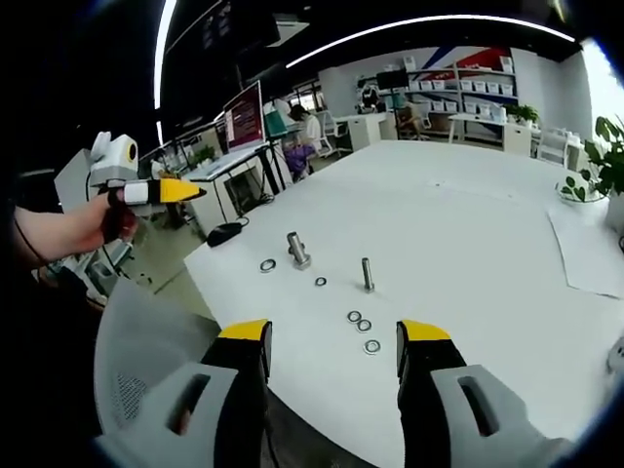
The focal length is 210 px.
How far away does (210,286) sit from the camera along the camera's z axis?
373mm

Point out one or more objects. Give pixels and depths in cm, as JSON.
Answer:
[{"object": "threaded stud", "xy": [368, 274], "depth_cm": 26.6}, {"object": "white table", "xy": [458, 224], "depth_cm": 35.1}]

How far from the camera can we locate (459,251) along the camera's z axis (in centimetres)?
29.7

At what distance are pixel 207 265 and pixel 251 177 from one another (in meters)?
2.223

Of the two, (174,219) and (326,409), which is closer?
(326,409)

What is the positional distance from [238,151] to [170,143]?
534.4cm

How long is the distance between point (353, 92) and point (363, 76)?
654 millimetres

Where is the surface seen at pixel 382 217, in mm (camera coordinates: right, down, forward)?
(122, -33, 435)

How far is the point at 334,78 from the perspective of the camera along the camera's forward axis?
4.572 m

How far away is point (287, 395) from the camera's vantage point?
17.8 cm

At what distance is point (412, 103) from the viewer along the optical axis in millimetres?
3513

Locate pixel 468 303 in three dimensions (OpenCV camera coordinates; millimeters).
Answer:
(190, 95, 216)

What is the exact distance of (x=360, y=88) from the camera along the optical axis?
178.33 inches

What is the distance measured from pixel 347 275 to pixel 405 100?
4498mm

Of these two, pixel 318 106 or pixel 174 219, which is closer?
pixel 174 219

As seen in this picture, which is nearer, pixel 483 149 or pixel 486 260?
pixel 486 260

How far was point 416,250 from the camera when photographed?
12.93 inches

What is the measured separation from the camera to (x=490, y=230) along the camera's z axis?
0.310 meters
